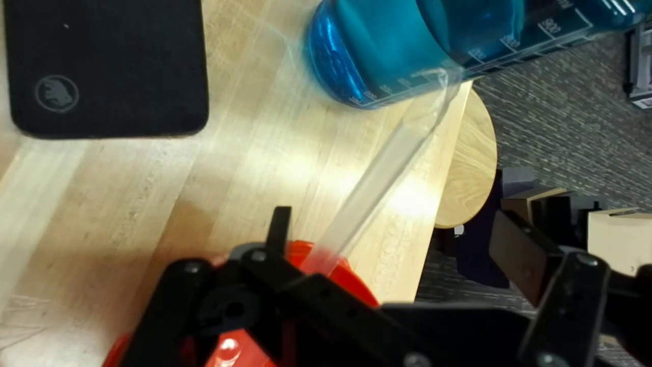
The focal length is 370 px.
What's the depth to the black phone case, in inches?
7.4in.
